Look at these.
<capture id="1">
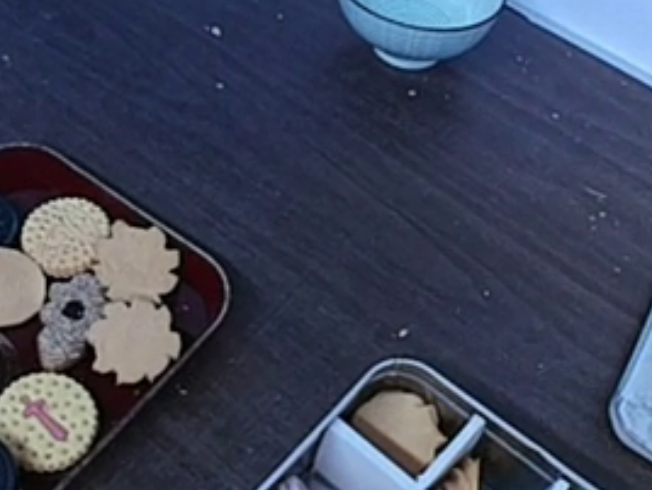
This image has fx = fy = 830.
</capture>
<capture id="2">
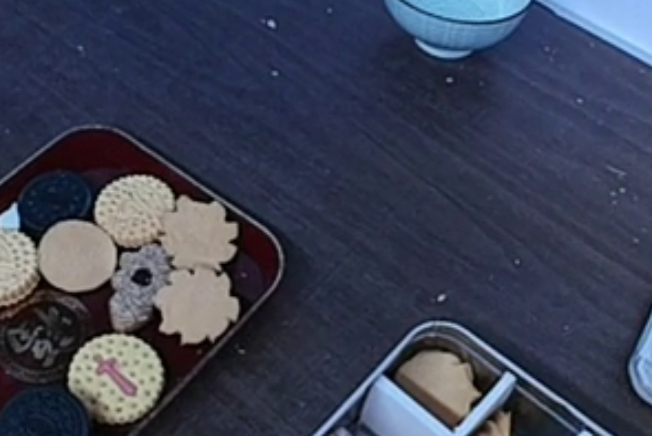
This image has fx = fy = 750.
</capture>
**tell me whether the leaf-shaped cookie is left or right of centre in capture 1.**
left

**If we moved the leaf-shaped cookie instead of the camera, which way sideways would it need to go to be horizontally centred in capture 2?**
right

